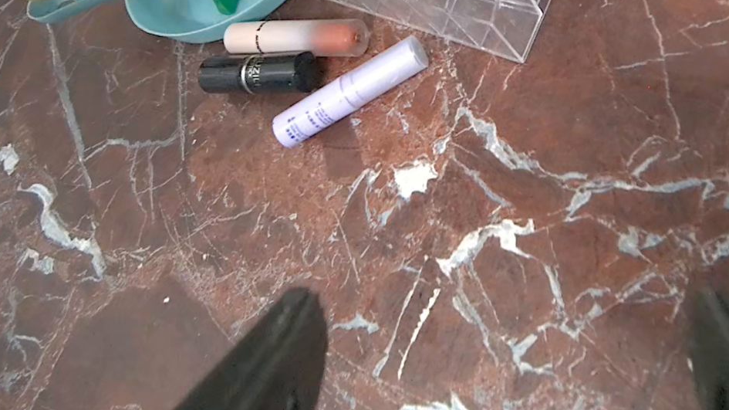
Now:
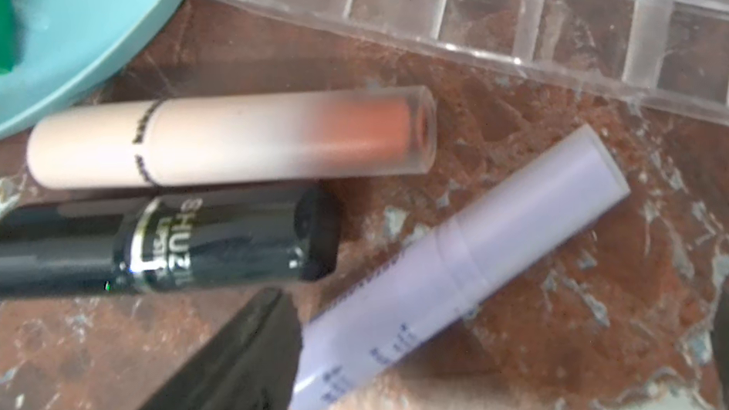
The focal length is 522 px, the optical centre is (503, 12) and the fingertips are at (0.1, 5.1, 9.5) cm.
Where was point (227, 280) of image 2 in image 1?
[270, 86]
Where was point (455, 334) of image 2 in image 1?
[347, 128]
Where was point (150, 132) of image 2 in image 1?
[262, 30]
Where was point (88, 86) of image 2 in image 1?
[252, 17]
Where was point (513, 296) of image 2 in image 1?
[373, 116]
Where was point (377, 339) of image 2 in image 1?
[311, 114]
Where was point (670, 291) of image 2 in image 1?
[436, 121]
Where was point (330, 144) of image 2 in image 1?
[319, 40]
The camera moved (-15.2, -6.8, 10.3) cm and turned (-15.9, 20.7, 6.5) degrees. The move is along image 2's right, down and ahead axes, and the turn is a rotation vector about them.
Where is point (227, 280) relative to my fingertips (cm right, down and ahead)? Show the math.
Match in image 1: (270, 86)
Lens distortion: small
Corrected for the turn = (270, 86) rotated by (15.9, -20.7, -6.5) degrees = (-6, -15)
Disparity in y = -15 − 280 = -295 px
Pixels from centre = -15 − 12 = -27 px
Depth = (focal length × move down − pixels from centre × move ahead) / disparity = (522 × (-6.8) − (-27) × 10.3) / (-295) = (-3549.6 − (-278.1)) / (-295) = -3271.5 / (-295) = 11.1 cm
Right of the camera ≈ -5.9 cm
Down from the camera ≈ 5.3 cm
From the fingertips = (right, down, depth) − fingertips = (-5.9, 5.3, 11.1) − (0.1, 5.1, 9.5) = (-6.0, 0.2, 1.6) cm
Between the fingers? no
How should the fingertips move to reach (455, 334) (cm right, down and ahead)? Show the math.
Match in image 1: (347, 128)
Lens distortion: small
Corrected for the turn = (347, 128) rotated by (15.9, -20.7, -6.5) degrees = (123, 20)
Disparity in x = 123 − 455 = -332 px
Pixels from centre = 123 − 503 = -380 px
Depth = (focal length × move right − pixels from centre × move ahead) / disparity = (522 × (-15.2) − (-380) × 10.3) / (-332) = (-7934.4 − (-3914)) / (-332) = -4020.4 / (-332) = 12.1 cm
Right of the camera ≈ -1.1 cm
Down from the camera ≈ 7.0 cm
From the fingertips = (right, down, depth) − fingertips = (-1.1, 7.0, 12.1) − (0.1, 5.1, 9.5) = (-1.2, 1.9, 2.6) cm
Between the fingers? no
